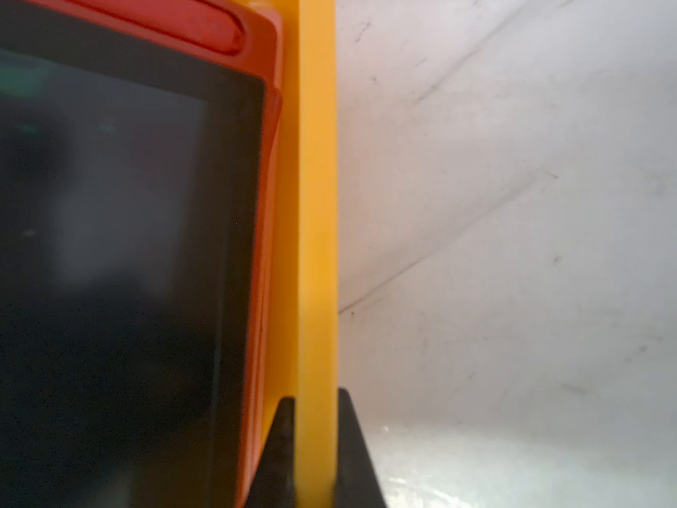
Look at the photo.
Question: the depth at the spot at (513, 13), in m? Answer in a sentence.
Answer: The distance from the camera to the spot at (513, 13) is 0.132 metres.

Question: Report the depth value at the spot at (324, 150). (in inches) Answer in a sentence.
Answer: Relative to the camera, the spot at (324, 150) sits at a depth of 2.6 inches.

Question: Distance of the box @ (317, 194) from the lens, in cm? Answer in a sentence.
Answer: The distance between the lens and the box @ (317, 194) is 6.6 centimetres.

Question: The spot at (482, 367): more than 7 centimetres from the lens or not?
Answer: yes

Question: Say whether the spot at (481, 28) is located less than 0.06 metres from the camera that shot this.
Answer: no

